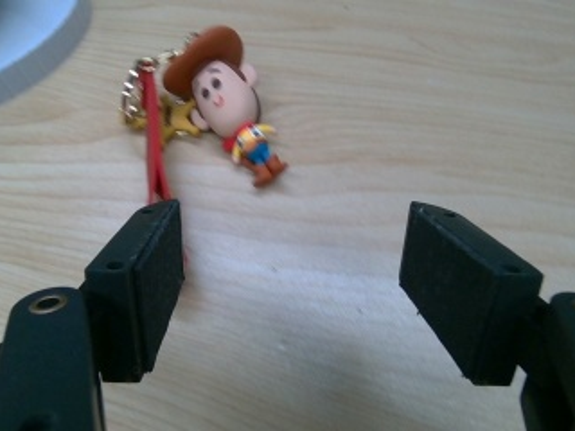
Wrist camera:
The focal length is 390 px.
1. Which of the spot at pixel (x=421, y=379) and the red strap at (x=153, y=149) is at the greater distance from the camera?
The red strap at (x=153, y=149).
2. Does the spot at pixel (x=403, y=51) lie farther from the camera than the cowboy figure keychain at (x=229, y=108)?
Yes.
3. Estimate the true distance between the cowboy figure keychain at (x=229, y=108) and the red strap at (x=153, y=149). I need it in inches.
1.4 in.
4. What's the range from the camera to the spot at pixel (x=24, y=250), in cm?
14.7 cm.
